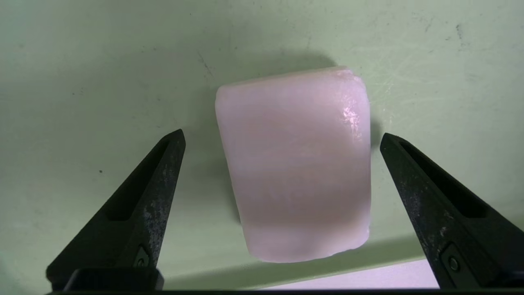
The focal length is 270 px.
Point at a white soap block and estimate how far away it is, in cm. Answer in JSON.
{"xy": [293, 116], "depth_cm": 10.0}
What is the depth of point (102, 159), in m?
0.135
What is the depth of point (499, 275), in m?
0.061
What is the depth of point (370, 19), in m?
0.113
